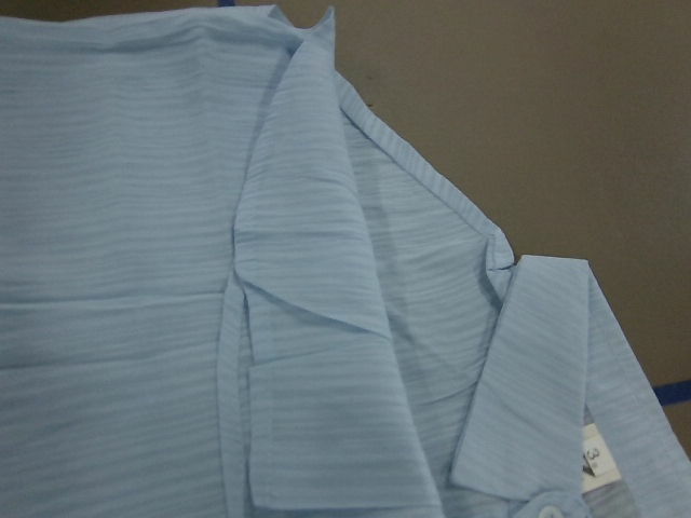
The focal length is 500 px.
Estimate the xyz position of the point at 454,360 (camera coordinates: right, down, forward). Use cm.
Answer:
(4.9, 4.8, 22.9)

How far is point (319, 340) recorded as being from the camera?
21.5 cm

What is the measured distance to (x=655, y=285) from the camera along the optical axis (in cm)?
27.7

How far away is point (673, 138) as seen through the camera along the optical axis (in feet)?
1.092

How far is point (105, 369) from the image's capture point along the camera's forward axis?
0.642ft

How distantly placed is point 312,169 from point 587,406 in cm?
17.5

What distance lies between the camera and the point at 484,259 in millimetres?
259

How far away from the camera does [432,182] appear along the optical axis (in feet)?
0.901

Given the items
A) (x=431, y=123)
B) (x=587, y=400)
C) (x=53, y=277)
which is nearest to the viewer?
(x=53, y=277)

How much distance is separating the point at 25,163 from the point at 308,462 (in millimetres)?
184

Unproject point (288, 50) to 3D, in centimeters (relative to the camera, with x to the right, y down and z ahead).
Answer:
(-3.4, -12.2, 29.3)

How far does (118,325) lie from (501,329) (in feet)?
0.562

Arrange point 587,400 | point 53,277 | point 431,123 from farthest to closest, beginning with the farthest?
1. point 431,123
2. point 587,400
3. point 53,277

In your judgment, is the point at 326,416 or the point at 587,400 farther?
the point at 587,400

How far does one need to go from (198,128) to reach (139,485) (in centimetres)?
16.7

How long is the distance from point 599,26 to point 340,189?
0.855 feet

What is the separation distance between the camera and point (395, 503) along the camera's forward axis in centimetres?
19.4

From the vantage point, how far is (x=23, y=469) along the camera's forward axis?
176mm

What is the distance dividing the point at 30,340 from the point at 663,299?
308mm

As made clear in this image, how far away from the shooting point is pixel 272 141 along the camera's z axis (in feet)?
0.848

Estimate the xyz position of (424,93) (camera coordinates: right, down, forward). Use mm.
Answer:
(47, -99, 303)

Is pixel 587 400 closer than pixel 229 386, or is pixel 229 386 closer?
pixel 229 386

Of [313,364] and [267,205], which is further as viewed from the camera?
[267,205]
